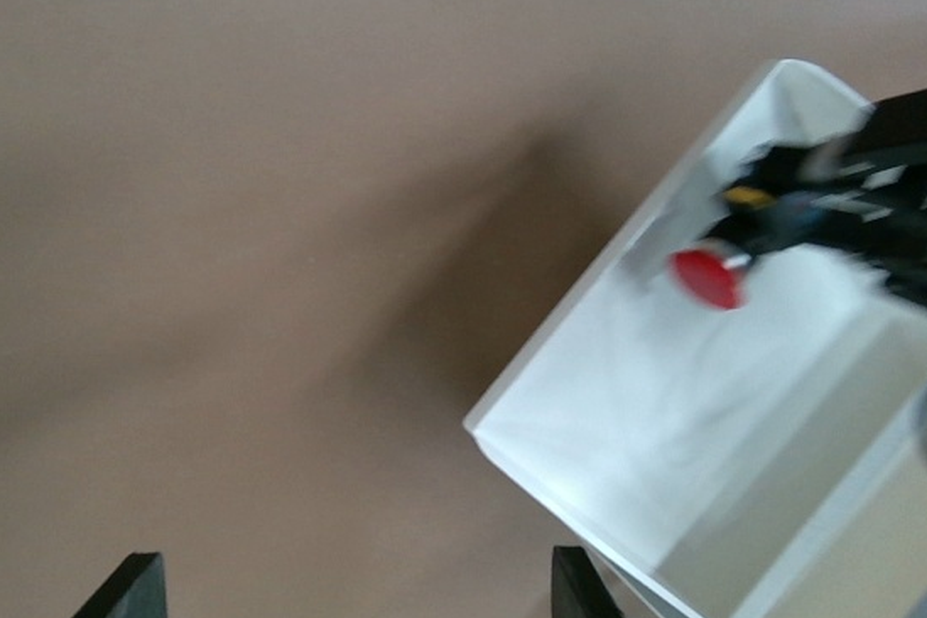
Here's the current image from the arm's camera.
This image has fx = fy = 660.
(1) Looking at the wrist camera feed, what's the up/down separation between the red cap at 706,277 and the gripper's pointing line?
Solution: 67 millimetres up.
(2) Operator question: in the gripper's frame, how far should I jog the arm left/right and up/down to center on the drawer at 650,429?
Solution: 164 millimetres to the right, 30 millimetres down.
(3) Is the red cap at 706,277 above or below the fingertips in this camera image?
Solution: Above.
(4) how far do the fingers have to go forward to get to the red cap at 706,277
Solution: 187 millimetres.
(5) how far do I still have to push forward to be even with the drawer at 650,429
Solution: 242 millimetres.
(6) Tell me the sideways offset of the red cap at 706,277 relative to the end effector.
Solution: 170 millimetres to the right.
